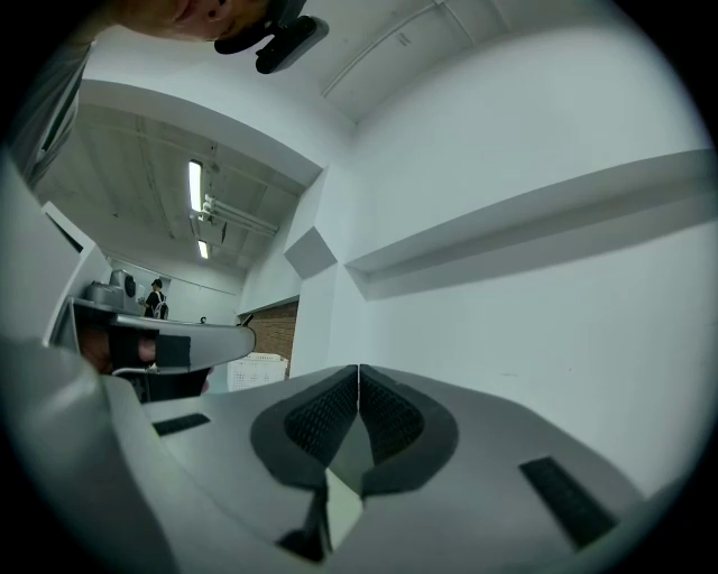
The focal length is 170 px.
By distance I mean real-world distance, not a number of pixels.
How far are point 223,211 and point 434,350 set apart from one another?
3027mm

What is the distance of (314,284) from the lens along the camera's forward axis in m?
0.876

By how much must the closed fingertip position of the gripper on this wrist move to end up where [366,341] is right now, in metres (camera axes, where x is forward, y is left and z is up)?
(0.640, -0.041, -0.196)

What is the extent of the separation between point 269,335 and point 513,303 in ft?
7.133

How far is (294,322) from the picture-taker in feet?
4.619

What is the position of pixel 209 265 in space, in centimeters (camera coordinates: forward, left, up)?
(408.9, 446.3, 64.0)

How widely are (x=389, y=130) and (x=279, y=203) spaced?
212.2 centimetres

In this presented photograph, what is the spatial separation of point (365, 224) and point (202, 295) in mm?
5615

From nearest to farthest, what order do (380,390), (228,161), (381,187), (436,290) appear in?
1. (380,390)
2. (436,290)
3. (381,187)
4. (228,161)

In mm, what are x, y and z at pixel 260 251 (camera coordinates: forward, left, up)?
(3342, 2118, 755)

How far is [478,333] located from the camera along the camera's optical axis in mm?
430

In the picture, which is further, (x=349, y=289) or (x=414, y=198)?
(x=349, y=289)

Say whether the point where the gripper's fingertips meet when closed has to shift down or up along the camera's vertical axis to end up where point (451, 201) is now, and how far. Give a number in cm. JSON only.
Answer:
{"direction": "up", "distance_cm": 30.5}

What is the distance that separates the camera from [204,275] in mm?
3989

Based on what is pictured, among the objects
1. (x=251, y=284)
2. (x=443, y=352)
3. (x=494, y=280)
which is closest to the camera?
(x=494, y=280)

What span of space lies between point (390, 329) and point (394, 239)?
35.0 cm

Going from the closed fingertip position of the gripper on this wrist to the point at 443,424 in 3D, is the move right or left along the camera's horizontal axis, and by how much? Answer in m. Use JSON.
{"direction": "right", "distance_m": 0.038}

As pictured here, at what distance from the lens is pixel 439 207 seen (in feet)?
1.511

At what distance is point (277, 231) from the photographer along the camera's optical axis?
2.510 metres

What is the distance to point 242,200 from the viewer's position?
2.271 meters

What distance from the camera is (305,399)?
6.7 centimetres

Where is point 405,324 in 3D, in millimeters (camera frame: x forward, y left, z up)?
(624, -177, -145)

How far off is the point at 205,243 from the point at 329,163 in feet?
13.272

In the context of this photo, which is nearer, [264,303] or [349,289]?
[349,289]

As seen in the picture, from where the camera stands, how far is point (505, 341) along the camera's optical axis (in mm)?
368

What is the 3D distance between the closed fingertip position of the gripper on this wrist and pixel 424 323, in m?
0.525

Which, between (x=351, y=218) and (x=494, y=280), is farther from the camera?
(x=351, y=218)
